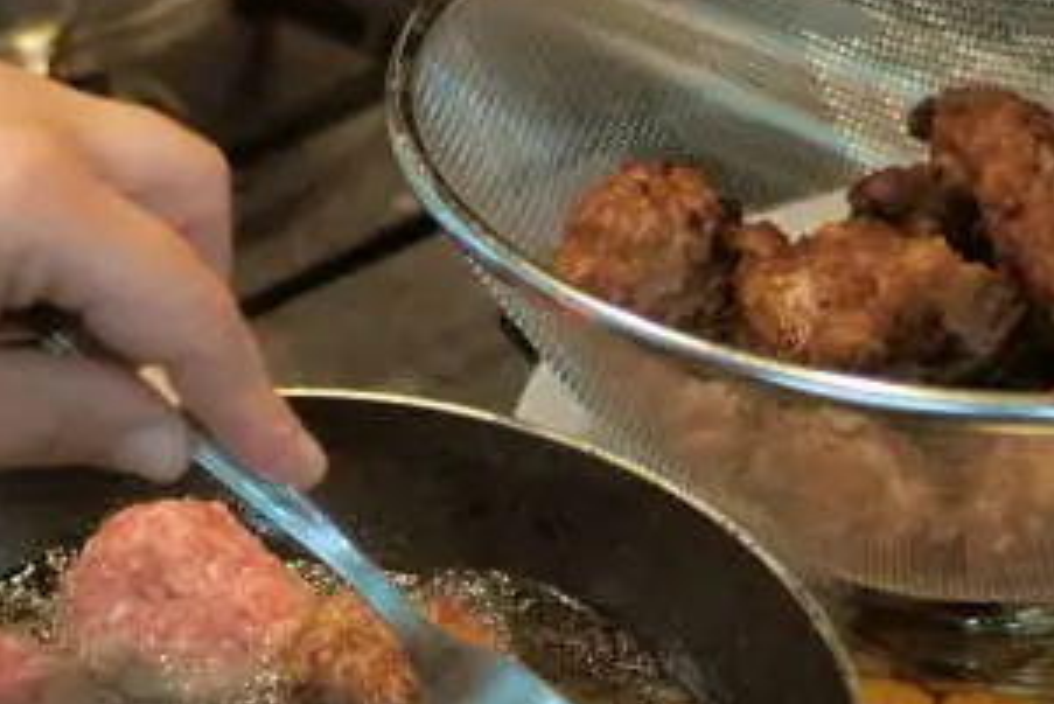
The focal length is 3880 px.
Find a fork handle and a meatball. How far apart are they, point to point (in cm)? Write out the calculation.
Fork handle: pixel (260, 495), depth ≈ 73.4 cm
Meatball: pixel (873, 302), depth ≈ 77.0 cm
Gap in the image plane ≈ 12.5 cm
Depth gap = 77.0 - 73.4 = 3.6 cm
Straight-line distance = √(gap in the image plane² + depth gap²) = √(12.5² + 3.6²) = 13.0 cm
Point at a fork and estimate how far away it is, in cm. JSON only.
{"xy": [446, 667], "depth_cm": 73.3}
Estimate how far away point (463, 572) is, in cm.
78.8
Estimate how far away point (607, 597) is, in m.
0.774
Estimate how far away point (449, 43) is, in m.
0.861
